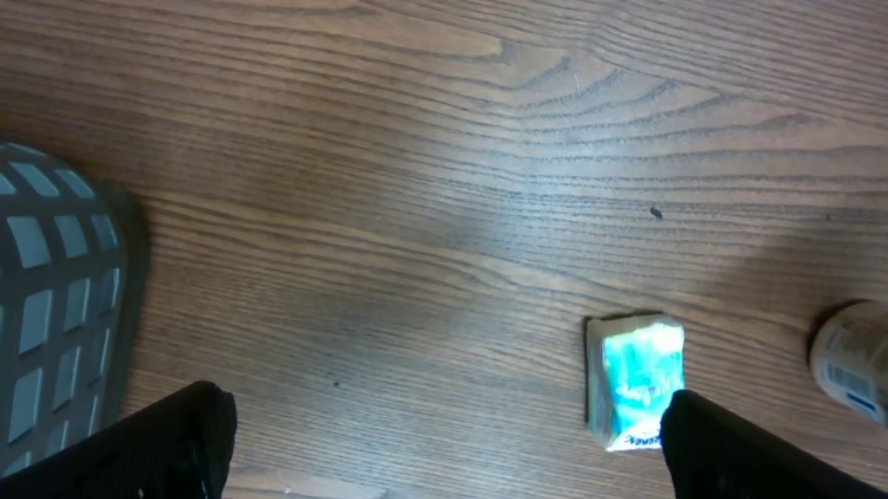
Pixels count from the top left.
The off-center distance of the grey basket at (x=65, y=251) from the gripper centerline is 15.1 centimeters left.
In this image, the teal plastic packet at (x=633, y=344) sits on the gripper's right.
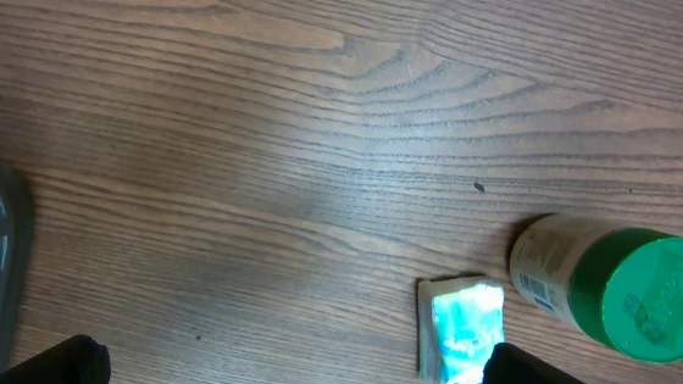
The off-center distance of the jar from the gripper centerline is 15.4 centimeters right.
